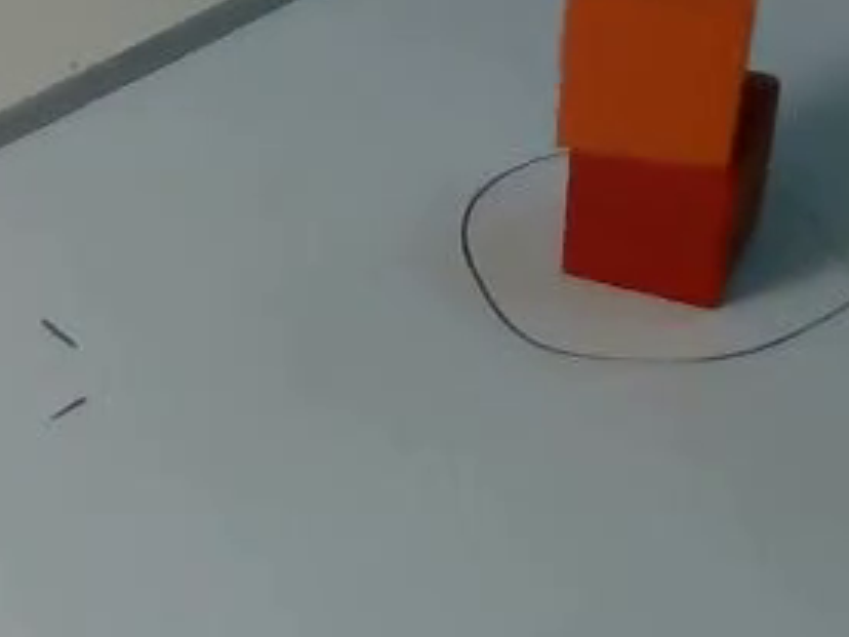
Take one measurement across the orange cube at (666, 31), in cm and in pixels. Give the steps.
Actual span ≈ 5.0 cm
Edge pixels: (564, 18), (750, 42)
Apparent span = √((750 - 564)² + (42 - 18)²) = 188 px
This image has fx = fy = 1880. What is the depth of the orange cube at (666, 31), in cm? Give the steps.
Distance from the camera = focal length × actual span / apparent span = 1880 × 5.0 / 188 = 50.0 cm
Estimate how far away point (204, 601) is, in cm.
50.4
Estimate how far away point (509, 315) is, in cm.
57.4
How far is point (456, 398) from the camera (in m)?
0.55
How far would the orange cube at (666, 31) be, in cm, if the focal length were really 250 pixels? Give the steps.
Distance from the camera = focal length × actual span / apparent span = 250 × 5.0 / 188 = 6.6 cm
